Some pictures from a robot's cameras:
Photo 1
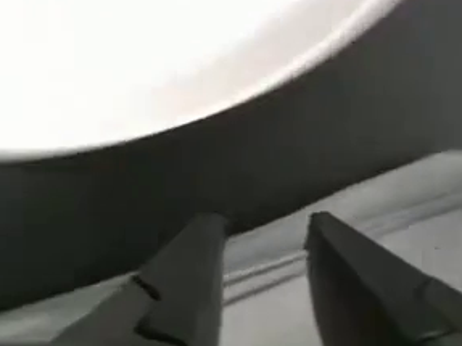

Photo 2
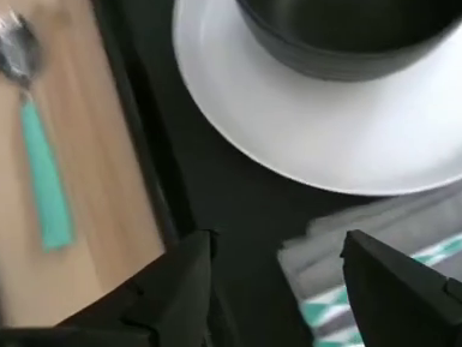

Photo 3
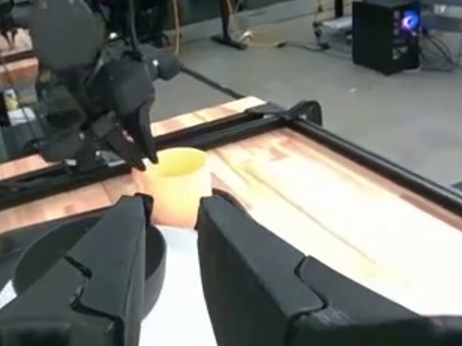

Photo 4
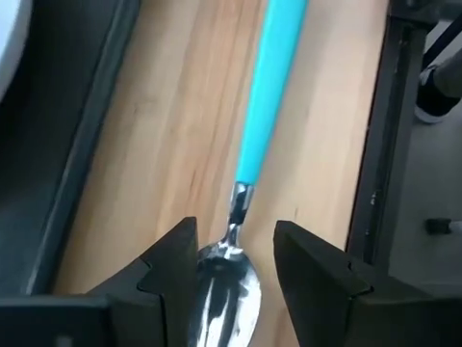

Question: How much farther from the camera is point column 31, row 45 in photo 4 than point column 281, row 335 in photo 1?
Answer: 2.1 cm

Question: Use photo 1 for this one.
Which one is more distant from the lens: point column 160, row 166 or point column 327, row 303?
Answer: point column 160, row 166

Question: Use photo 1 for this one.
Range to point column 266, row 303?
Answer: 13.6 cm

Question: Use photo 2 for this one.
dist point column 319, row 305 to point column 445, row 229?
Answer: 8.9 cm

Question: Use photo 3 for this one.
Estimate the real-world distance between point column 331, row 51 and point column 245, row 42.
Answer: 91.3 cm

